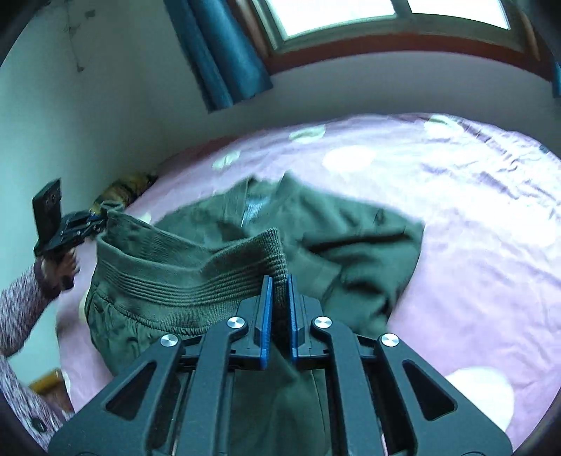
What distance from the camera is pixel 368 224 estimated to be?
0.811 ft

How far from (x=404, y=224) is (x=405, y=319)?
113 mm

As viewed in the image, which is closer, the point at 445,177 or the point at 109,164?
the point at 445,177

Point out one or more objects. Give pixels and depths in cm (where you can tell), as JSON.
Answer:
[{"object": "patterned sleeve", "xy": [21, 305]}, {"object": "hem", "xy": [175, 281]}, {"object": "jacket", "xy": [351, 239], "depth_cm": 22.9}, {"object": "pink sheet", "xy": [473, 228]}]

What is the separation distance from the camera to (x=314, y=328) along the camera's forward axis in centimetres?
7.4

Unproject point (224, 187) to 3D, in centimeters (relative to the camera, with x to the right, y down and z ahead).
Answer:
(-13.8, -9.7, 50.8)

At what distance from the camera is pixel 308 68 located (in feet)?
1.990

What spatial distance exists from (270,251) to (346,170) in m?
0.308

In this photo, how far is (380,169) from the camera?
1.145 feet

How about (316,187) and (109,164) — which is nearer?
(316,187)

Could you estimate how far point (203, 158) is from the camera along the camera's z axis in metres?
0.759

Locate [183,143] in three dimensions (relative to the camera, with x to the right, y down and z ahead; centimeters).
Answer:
(-57.3, -49.0, 111.1)

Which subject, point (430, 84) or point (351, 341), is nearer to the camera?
point (351, 341)

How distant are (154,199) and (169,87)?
708mm

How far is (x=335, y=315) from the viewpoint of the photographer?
170 mm

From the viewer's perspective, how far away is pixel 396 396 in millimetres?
40

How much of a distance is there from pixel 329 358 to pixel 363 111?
29.84 inches

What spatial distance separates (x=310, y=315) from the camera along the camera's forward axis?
0.278 feet
